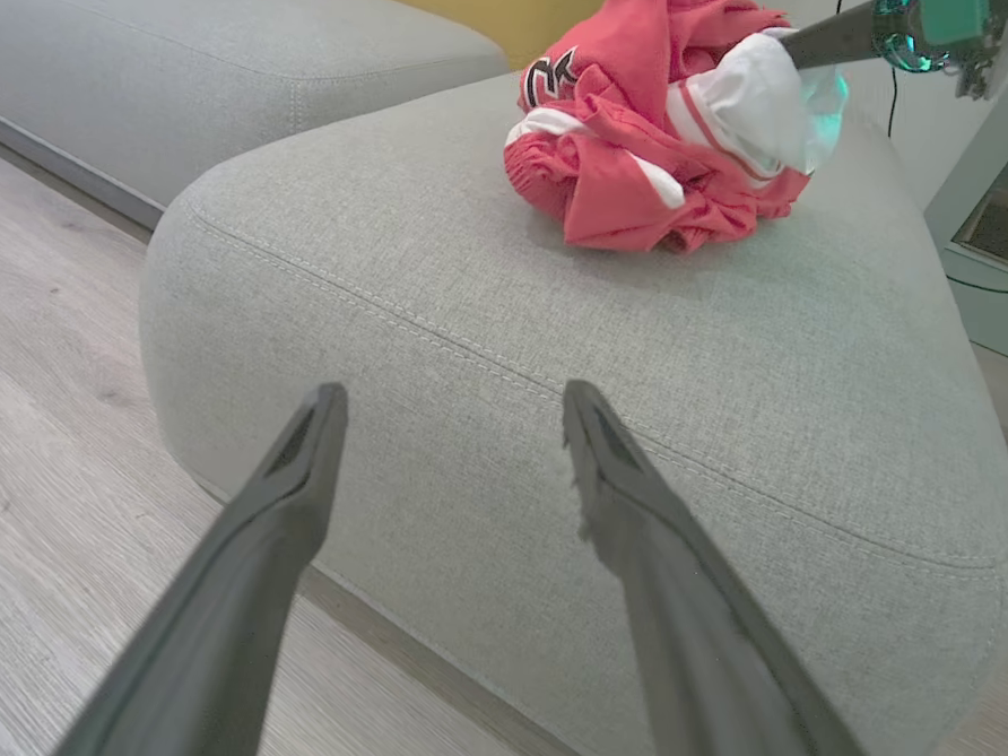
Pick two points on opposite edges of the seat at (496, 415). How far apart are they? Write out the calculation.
True span ≈ 55.5 cm
Endpoints: (157, 415), (996, 415)
Span in the image = 996 − 157 = 839 px
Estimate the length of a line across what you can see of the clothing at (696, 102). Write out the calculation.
True span ≈ 16.7 cm
Endpoints: (563, 233), (783, 18)
Span in the image = √((783 − 563)² + (233 − 18)²) = 308 px
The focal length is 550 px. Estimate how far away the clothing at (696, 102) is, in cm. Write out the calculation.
Depth = focal length × true span ÷ span in the image = 550 × 16.7 ÷ 308 = 29.8 cm
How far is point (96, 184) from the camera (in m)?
0.861
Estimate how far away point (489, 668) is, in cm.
34.0
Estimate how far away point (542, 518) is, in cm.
27.3
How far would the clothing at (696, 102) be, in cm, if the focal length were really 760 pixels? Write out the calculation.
Depth = focal length × true span ÷ span in the image = 760 × 16.7 ÷ 308 = 41.2 cm
